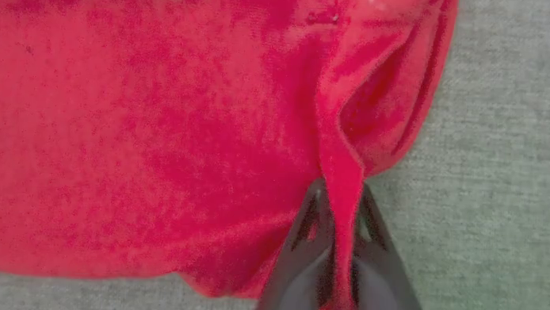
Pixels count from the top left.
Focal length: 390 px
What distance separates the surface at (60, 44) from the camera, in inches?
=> 4.1 inches from the camera.
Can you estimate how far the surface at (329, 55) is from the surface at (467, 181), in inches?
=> It's about 1.8 inches.
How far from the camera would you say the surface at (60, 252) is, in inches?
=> Approximately 4.1 inches.
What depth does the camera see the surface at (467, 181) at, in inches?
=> Somewhere near 3.6 inches.
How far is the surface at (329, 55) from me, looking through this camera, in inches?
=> I'd say 3.6 inches.
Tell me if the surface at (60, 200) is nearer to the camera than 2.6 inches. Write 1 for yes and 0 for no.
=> 0
